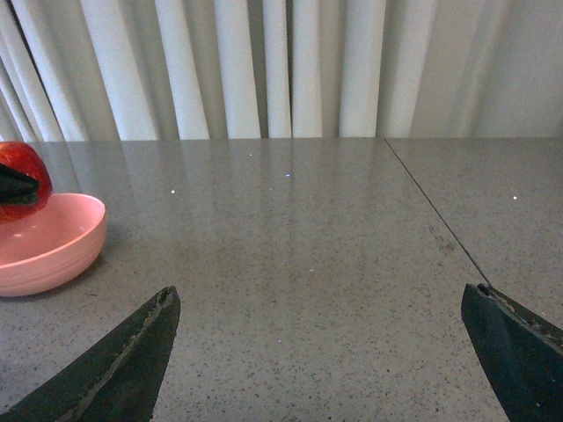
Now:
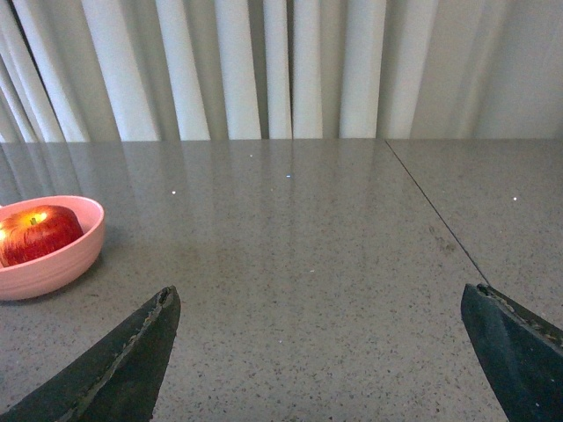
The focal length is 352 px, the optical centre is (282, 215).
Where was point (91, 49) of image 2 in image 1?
[90, 49]
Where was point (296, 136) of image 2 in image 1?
[295, 135]
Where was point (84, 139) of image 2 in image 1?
[83, 138]
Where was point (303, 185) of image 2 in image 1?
[303, 184]
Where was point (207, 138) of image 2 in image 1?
[206, 137]
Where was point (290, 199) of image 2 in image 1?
[290, 198]
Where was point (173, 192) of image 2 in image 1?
[172, 191]
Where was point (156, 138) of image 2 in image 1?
[155, 137]
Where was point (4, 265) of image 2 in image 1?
[1, 262]
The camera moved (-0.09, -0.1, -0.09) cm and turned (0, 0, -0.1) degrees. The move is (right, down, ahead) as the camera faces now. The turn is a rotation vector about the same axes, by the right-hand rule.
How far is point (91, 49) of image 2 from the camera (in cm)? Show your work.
Match in image 1: (90, 49)
Lens distortion: small
With the camera's turn undone = (90, 49) rotated by (0, 0, 0.1) degrees = (90, 49)
Shift in x = 90 - 91 = -1 px, too small to triangulate
Depth by eye: about 67.1 cm
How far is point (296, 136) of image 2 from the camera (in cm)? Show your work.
Match in image 1: (295, 135)
Lens distortion: small
With the camera's turn undone = (295, 135) rotated by (0, 0, 0.1) degrees = (295, 135)
Shift in x = 295 - 296 = -1 px, too small to triangulate
Depth by eye: about 73.0 cm
